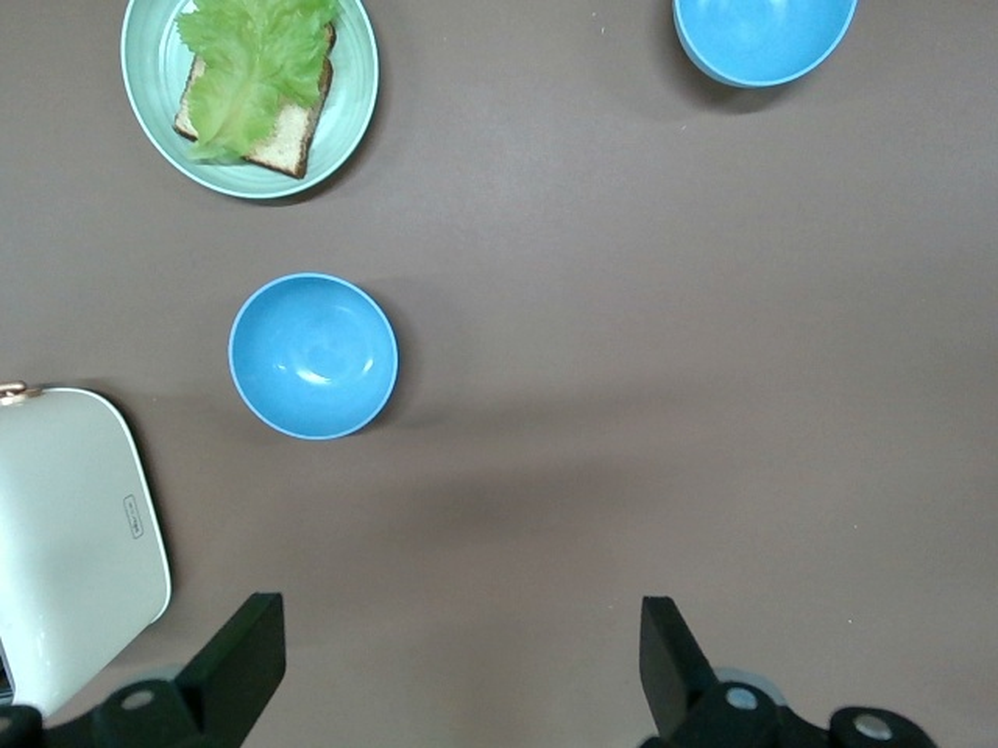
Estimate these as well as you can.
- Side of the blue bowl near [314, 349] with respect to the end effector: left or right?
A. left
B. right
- A. left
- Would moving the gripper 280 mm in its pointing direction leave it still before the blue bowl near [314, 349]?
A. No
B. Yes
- B. Yes
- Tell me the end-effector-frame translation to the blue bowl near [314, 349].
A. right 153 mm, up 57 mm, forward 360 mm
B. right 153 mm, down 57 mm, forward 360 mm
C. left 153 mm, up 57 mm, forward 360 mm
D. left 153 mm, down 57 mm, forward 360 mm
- C. left 153 mm, up 57 mm, forward 360 mm
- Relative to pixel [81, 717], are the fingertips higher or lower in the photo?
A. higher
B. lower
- A. higher
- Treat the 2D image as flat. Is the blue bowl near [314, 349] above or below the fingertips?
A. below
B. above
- B. above
